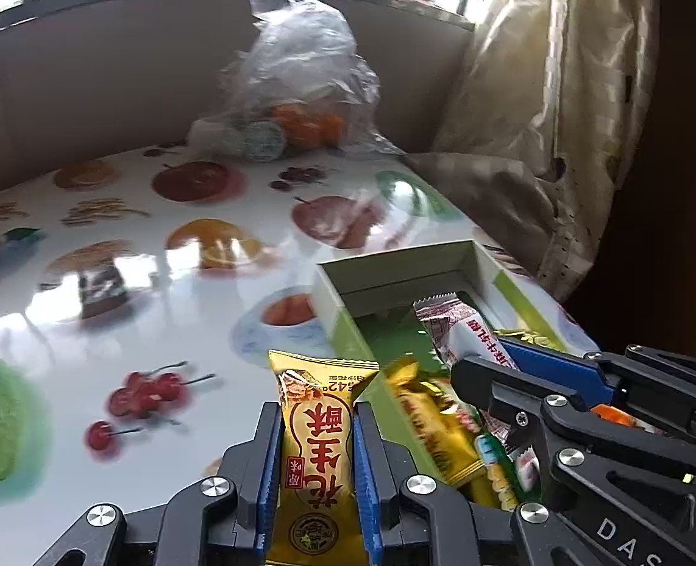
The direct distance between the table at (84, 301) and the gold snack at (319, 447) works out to 22.0 centimetres.
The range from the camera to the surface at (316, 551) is 8.7 centimetres.
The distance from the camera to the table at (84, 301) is 22.1 centimetres.
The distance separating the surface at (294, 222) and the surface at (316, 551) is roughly 27.8 centimetres.
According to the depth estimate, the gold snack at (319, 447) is 10.1 centimetres from the camera.
